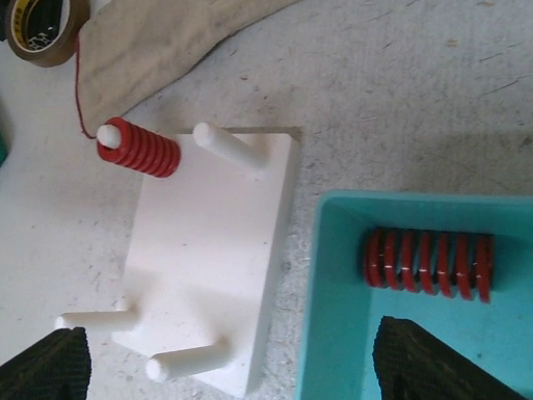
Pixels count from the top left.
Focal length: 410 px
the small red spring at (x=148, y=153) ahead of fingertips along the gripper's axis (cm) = 18.2
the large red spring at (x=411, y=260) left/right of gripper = right
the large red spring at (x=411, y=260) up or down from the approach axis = down
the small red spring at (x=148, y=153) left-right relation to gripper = left
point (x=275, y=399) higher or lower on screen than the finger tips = lower
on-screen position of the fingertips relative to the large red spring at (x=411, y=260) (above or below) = below
